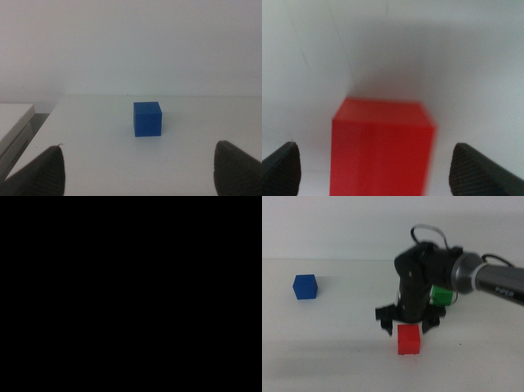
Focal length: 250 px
Q1. fingers to the red cube @ 380,146 how far
Tell me briefly.
A1. It measures 1.6 cm.

